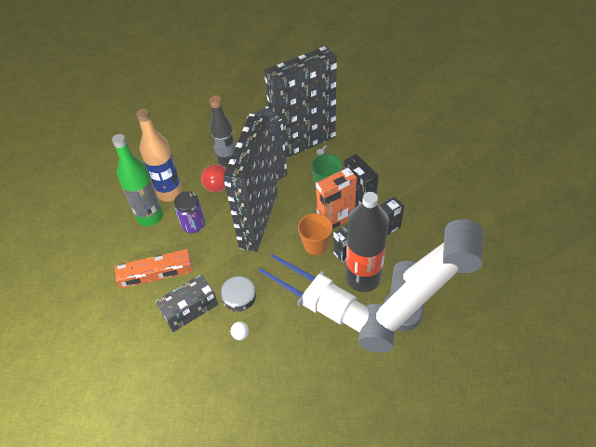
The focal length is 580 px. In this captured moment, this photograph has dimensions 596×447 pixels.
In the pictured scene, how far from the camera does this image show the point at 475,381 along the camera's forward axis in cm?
127.7

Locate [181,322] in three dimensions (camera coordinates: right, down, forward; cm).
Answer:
(-27.9, 23.7, 136.5)

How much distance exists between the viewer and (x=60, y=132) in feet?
5.937

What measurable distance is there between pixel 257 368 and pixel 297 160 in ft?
2.110

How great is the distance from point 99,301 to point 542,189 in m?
1.199

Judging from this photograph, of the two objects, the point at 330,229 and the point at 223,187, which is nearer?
the point at 330,229

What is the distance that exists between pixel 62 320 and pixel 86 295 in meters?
0.083

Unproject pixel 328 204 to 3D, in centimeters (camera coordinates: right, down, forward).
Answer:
(7.5, -4.7, 144.2)

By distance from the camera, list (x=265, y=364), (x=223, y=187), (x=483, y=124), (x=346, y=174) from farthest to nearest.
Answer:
1. (x=483, y=124)
2. (x=223, y=187)
3. (x=346, y=174)
4. (x=265, y=364)

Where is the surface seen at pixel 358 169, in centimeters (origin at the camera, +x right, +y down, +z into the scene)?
(14.9, -13.2, 143.1)

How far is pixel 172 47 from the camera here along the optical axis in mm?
2044

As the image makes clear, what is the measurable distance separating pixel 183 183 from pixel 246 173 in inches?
16.97

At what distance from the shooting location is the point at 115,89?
1922mm

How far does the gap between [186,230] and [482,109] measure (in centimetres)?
96.1

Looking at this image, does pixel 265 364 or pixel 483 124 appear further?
pixel 483 124

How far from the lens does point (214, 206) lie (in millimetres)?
1601

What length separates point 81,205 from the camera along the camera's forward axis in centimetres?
162.5

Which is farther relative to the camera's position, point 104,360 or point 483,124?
point 483,124

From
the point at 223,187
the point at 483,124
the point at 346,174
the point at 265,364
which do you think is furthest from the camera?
the point at 483,124

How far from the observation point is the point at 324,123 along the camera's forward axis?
5.474 feet

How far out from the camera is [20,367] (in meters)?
1.335

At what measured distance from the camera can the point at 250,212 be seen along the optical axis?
53.90 inches

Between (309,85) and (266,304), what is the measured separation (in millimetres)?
584
